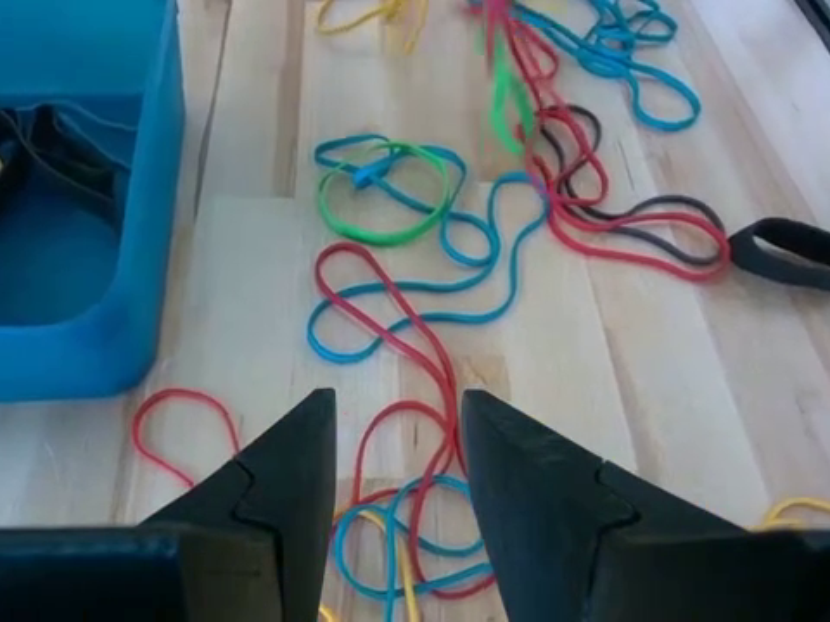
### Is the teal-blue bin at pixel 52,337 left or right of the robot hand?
Should be left.

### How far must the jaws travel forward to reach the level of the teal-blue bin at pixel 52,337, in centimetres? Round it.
Approximately 4 cm.

